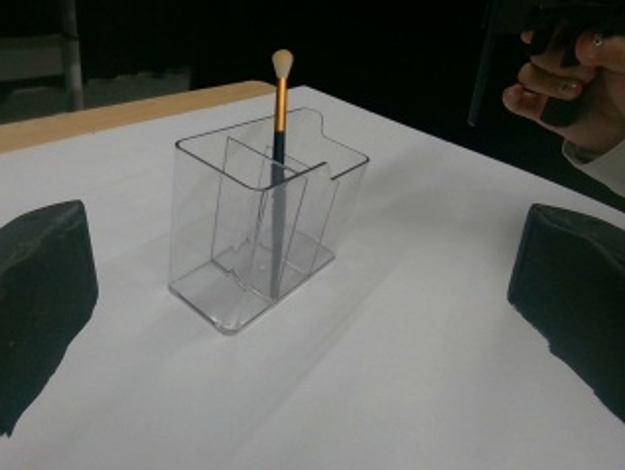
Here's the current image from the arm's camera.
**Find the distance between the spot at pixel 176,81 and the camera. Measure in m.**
Roughly 2.713 m.

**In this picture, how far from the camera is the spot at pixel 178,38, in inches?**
Its depth is about 104.4 in.

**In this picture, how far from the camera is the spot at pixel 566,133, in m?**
Depth: 0.392 m.

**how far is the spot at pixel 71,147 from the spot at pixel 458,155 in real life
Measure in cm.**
Best guess: 49.0 cm.

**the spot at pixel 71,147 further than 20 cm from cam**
yes

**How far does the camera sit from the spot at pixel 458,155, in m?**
Around 0.619 m.

